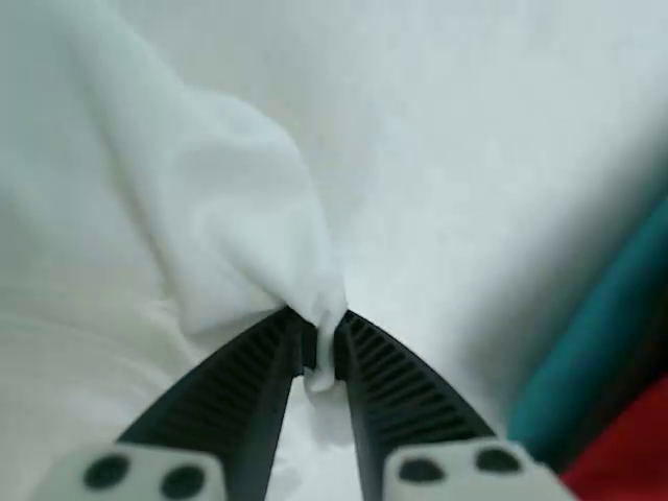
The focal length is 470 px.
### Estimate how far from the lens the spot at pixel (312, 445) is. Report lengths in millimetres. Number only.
153

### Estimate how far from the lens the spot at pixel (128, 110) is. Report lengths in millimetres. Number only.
122

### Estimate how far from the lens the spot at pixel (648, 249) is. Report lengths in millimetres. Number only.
128

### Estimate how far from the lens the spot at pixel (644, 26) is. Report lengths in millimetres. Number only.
121

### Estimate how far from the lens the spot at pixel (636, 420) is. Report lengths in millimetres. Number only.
110

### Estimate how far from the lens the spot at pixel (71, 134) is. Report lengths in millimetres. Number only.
125

